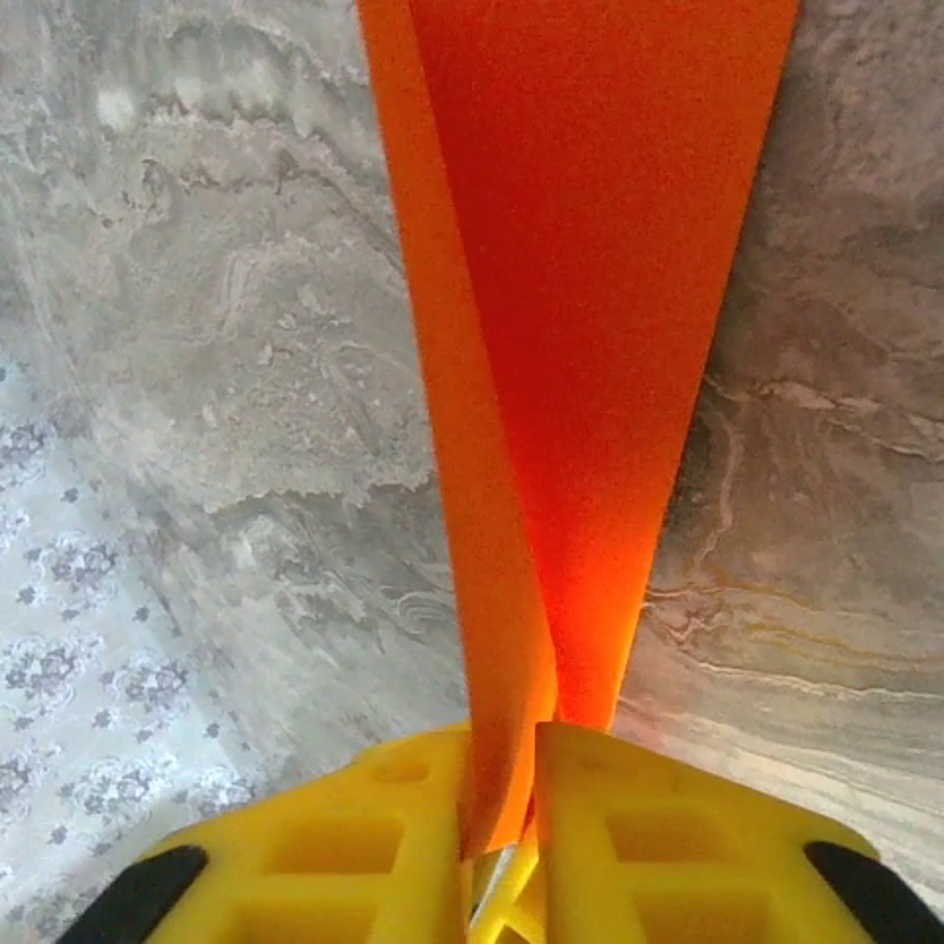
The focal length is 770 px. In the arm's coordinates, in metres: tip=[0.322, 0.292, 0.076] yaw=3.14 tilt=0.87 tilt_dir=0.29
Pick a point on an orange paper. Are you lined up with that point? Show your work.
Orange paper: at (571, 142)
Where the gripper would land, going straight down: (775, 539)
Error right in the image ≈ -0.038 m
Error up in the image ≈ 0.056 m
Image right, in the arm's axes = (cos(yaw), sin(yaw)) = (cos(3.14), sin(3.14)) = (-1.000, 0.002)
Image up, in the arm's axes = (-sin(yaw), cos(yaw)) = (-0.002, -1.000)
Move = error right × image right + error up × image up = -0.038 × (-1.000, 0.002) + 0.056 × (-0.002, -1.000) = (0.038, -0.056) m
Target = tip + move = (0.322, 0.292) + (0.038, -0.056) = (0.360, 0.236) m
Length of the move = √(0.038² + (-0.056)²) = 0.068 m
Lined up (within 0.02 m)? 0.068 ≥ 0.02, so no
